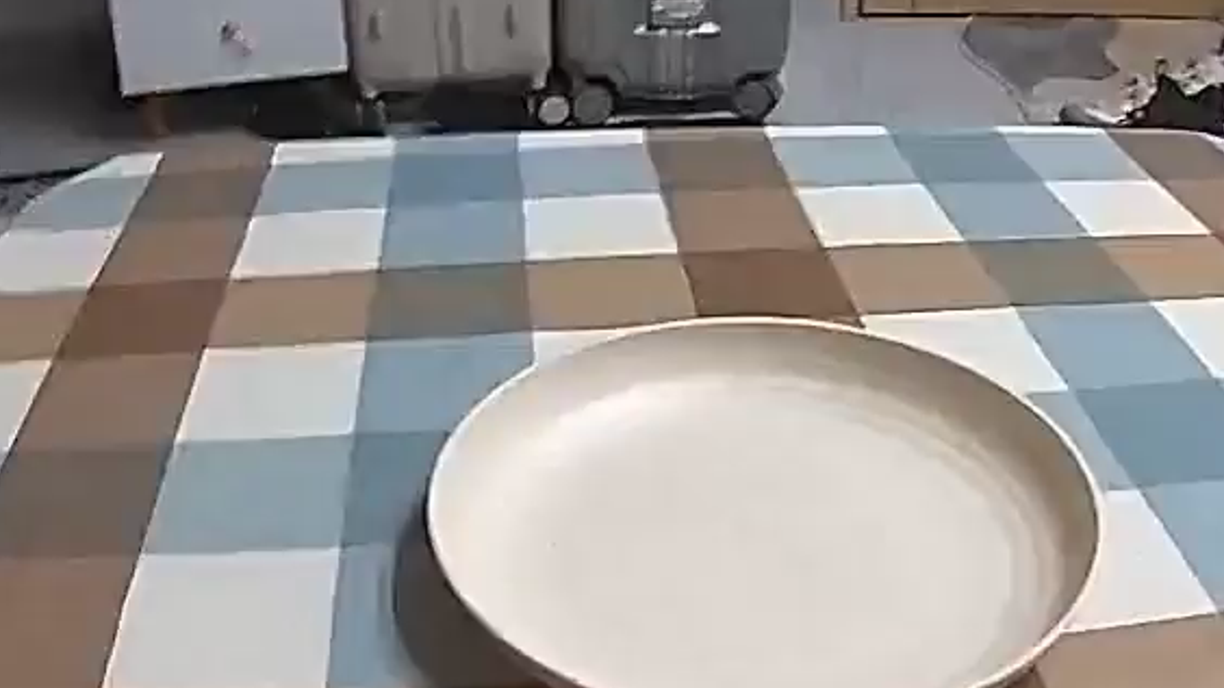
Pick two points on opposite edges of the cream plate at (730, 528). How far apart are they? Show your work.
True span ≈ 19.7 cm
Edges: (430, 533), (1097, 533)
Apparent span = 1097 − 430 = 667 px
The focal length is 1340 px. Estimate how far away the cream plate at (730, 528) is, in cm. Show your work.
Depth = focal length × true span ÷ apparent span = 1340 × 19.7 ÷ 667 = 39.6 cm
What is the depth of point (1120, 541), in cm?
41.6
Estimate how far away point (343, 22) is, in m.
1.861
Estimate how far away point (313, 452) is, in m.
0.455
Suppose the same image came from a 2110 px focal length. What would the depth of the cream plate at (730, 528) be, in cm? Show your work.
Depth = focal length × true span ÷ apparent span = 2110 × 19.7 ÷ 667 = 62.3 cm
